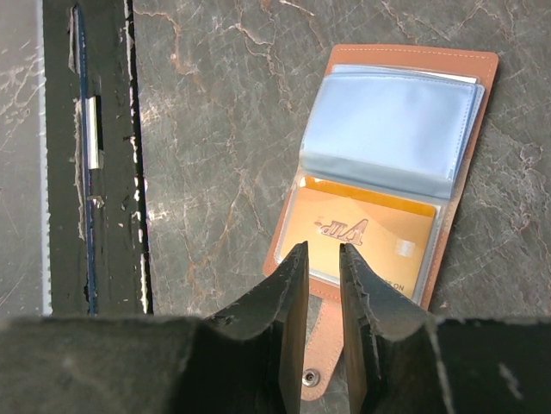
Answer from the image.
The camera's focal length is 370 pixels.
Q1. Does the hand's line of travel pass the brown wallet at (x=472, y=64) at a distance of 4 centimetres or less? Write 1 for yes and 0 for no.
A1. 0

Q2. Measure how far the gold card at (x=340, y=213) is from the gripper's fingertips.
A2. Approximately 7.3 centimetres.

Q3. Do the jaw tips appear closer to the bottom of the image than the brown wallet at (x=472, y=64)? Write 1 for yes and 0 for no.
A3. 1.

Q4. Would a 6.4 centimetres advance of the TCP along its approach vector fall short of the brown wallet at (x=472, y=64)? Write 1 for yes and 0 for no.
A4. 1

